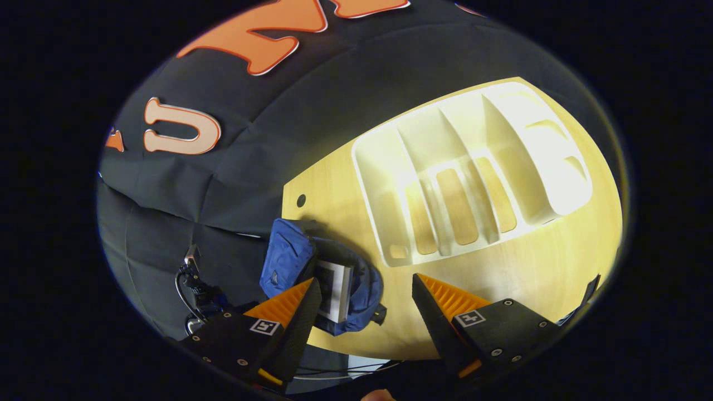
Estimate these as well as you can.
1. Which is further into the scene, pixel <260, 83> or pixel <423, 280>?
Pixel <260, 83>.
2. What distance separates pixel <296, 159> from the camera (inches)?
24.5 inches.
3. Distance from pixel <296, 159> to pixel <484, 151> (inches)?
23.6 inches.
4. i need the depth for pixel <497, 289>
Answer in inches.
8.9 inches.
